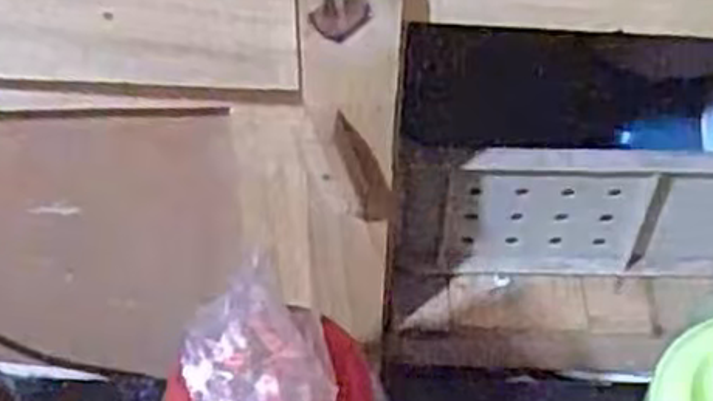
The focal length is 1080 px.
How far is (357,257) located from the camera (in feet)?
2.27

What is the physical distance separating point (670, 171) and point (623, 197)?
0.04 m

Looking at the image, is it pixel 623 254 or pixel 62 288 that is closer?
pixel 623 254

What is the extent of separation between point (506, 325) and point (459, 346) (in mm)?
37

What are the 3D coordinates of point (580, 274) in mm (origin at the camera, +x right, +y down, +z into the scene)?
(166, 55, 796)

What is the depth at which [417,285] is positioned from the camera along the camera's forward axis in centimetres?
79.8

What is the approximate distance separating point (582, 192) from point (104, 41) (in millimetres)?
347

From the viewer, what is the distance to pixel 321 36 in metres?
0.54

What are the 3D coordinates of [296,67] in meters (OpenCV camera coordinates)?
(-0.031, -0.069, 0.561)

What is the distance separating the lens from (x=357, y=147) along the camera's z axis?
59.9 cm

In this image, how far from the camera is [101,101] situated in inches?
24.73

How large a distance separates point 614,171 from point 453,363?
0.18m

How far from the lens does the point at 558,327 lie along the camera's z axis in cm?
77.0

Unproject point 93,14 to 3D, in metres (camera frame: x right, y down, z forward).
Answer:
(-0.129, -0.092, 0.538)

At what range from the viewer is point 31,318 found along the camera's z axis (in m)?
0.89

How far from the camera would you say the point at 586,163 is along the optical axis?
2.311ft

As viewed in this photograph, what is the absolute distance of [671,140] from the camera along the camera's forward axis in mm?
805

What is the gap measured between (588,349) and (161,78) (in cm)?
36.5

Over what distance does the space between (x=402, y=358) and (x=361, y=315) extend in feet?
0.21
